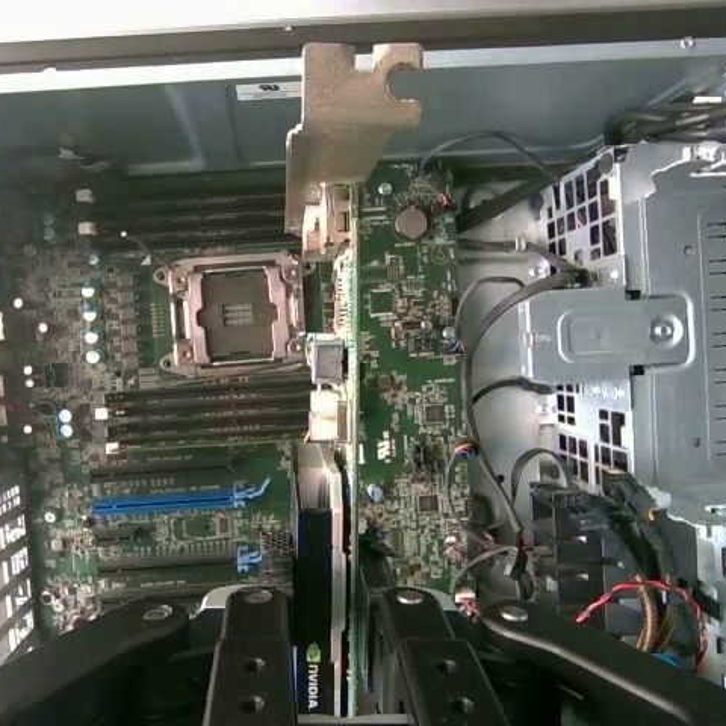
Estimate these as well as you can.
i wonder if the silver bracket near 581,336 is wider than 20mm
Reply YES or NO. YES
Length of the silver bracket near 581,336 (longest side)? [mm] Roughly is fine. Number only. 87
